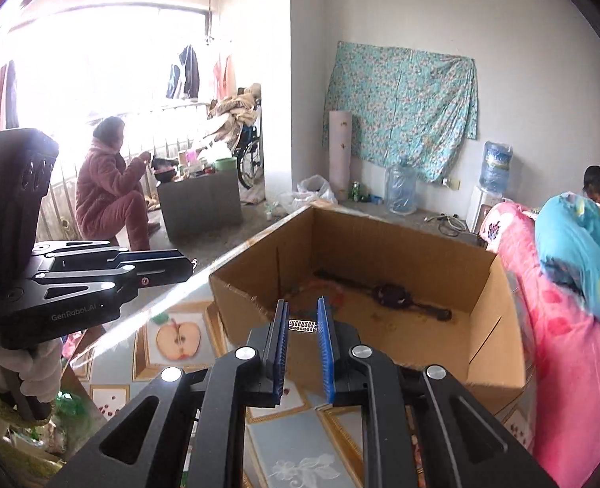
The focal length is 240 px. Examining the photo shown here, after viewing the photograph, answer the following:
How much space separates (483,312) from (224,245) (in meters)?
1.392

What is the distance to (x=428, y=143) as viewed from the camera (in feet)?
5.537

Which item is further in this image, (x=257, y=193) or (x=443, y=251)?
(x=257, y=193)

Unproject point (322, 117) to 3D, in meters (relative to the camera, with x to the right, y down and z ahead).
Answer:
(0.205, -1.152, 2.010)

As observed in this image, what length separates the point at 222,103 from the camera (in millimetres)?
1885

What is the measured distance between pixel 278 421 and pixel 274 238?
0.218 meters

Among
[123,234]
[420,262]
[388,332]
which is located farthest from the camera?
[123,234]

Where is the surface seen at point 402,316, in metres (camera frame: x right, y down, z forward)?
(0.146, 0.102, 0.315)

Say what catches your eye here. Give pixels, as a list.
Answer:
- window (112, 64)

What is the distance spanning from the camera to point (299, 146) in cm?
185.6

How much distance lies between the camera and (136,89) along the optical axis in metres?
1.593

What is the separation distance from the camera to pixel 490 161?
131.1cm

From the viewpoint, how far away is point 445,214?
1.864 m

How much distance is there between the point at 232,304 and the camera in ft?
0.719

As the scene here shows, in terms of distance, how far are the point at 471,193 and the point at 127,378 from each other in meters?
2.271

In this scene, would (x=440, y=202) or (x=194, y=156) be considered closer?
(x=194, y=156)

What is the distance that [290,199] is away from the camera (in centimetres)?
181.7

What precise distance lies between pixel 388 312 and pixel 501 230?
1.768ft
